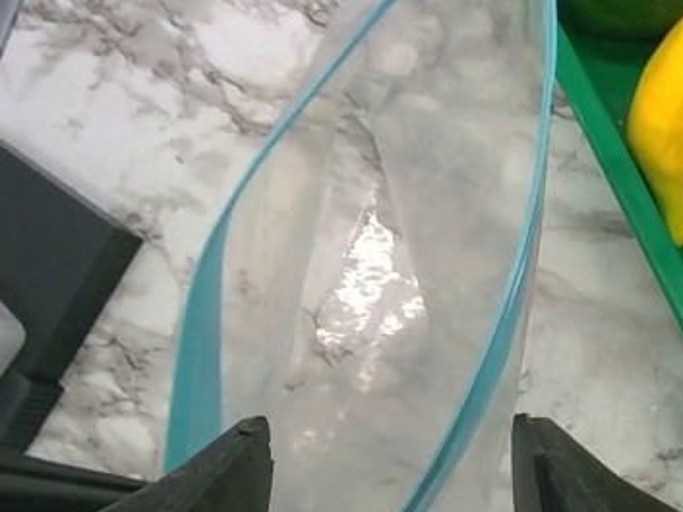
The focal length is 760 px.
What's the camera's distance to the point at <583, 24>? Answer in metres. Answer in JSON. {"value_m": 0.349}
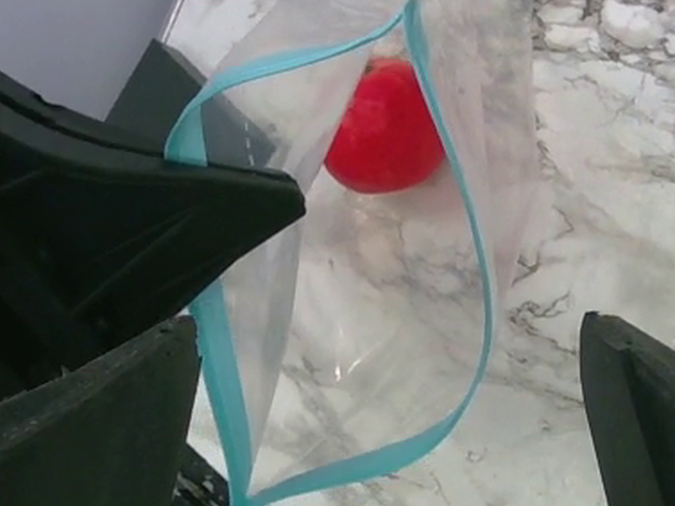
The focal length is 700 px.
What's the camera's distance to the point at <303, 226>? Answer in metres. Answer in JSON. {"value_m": 0.479}
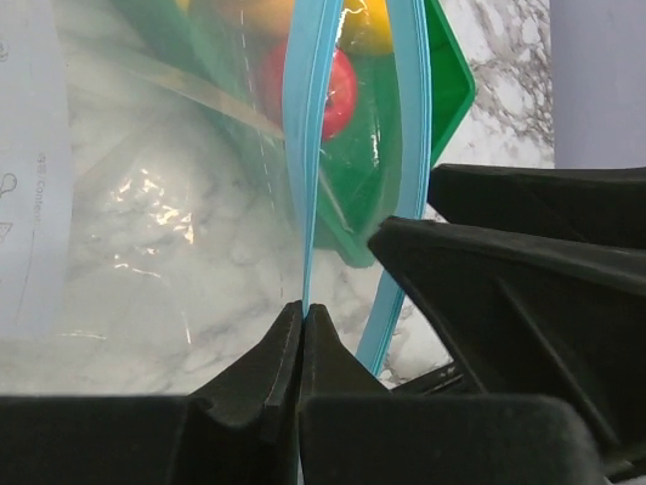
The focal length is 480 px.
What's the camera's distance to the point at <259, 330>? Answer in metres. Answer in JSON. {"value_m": 0.377}
